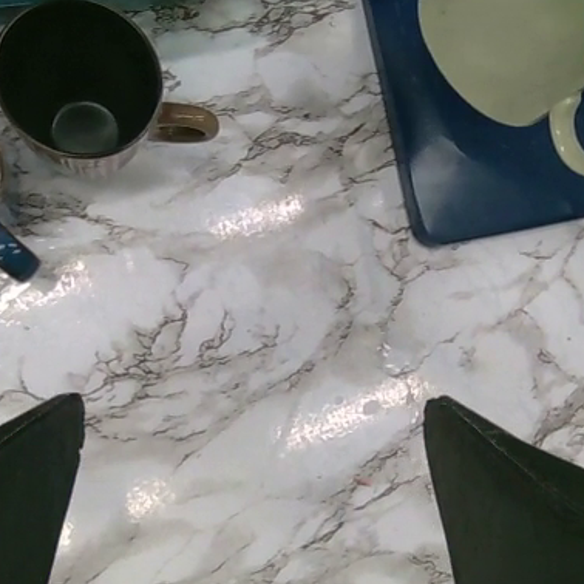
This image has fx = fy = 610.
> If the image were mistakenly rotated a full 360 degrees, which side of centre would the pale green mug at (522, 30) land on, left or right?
right
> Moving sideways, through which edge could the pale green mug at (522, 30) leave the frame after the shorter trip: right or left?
right
